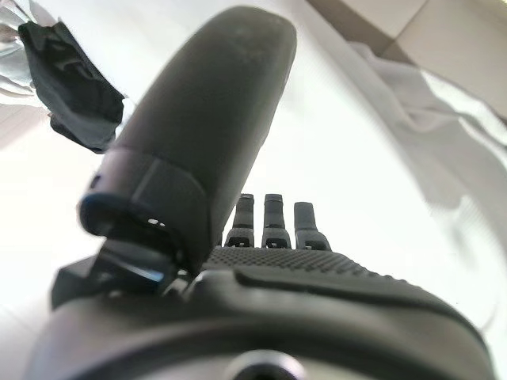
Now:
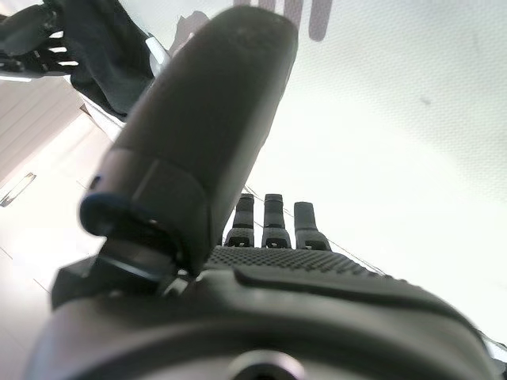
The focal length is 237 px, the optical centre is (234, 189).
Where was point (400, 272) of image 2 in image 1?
hidden
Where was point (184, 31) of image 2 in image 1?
hidden
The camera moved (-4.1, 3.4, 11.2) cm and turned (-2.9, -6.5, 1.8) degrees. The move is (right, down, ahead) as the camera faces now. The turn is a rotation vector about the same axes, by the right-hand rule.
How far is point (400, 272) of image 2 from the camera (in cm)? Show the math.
Same point in image 1: hidden, so can't triangulate
Depth by eye ≈ 49.3 cm
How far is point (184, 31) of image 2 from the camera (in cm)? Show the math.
Same point in image 1: hidden, so can't triangulate
Depth by eye ≈ 33.4 cm
